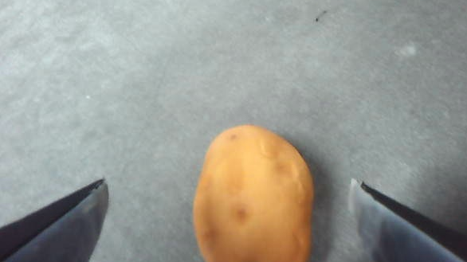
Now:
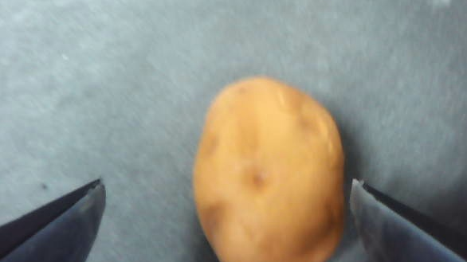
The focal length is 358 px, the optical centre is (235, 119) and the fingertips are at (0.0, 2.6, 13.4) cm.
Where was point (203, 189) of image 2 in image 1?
[201, 218]
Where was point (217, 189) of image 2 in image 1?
[211, 219]
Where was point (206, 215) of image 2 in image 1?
[202, 240]
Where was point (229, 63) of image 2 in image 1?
[226, 104]
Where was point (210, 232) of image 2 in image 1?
[206, 254]
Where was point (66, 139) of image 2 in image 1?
[90, 170]
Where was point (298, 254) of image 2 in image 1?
out of view
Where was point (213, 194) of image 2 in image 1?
[208, 223]
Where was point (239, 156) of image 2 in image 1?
[228, 193]
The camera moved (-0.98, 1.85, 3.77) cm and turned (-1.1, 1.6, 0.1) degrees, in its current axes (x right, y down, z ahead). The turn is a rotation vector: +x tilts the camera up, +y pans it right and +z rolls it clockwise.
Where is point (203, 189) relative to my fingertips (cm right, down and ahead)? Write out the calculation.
Match in image 1: (201, 218)
Lens distortion: small
Without the rotation = (201, 218) rotated by (1.1, -1.6, -0.1) degrees = (191, 211)
Shift in y = 211 - 189 = 22 px
Pixels from centre = 211 - 119 = 92 px
Depth = (focal length * move down - pixels from centre * move ahead) / shift = (358 * 1.85 - 92 * 3.77) / 22 = (662.3 - 346.84) / 22 = 315.46 / 22 = 14.3 cm
Right of the camera = (x - centre x) * depth / focal length = (203 - 235) * 14.3 / 358 = -1.3 cm
Down from the camera = (y - centre y) * depth / focal length = (189 - 119) * 14.3 / 358 = 2.8 cm
From the fingertips = (right, down, depth) - fingertips = (-1.3, 2.8, 14.3) - (0.0, 2.6, 13.4) = (-1.3, 0.2, 0.9) cm
Would the fingertips close on that exact spot? maybe
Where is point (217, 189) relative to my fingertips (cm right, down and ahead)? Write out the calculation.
Match in image 1: (211, 219)
Lens distortion: small
Without the rotation = (211, 219) rotated by (1.1, -1.6, -0.1) degrees = (201, 212)
Shift in y = 212 - 189 = 23 px
Pixels from centre = 212 - 119 = 93 px
Depth = (focal length * move down - pixels from centre * move ahead) / shift = (358 * 1.85 - 93 * 3.77) / 23 = (662.3 - 350.61) / 23 = 311.69 / 23 = 13.6 cm
Right of the camera = (x - centre x) * depth / focal length = (217 - 235) * 13.6 / 358 = -0.7 cm
Down from the camera = (y - centre y) * depth / focal length = (189 - 119) * 13.6 / 358 = 2.7 cm
From the fingertips = (right, down, depth) - fingertips = (-0.7, 2.7, 13.6) - (0.0, 2.6, 13.4) = (-0.7, 0.1, 0.2) cm
Would the fingertips close on that exact spot? yes
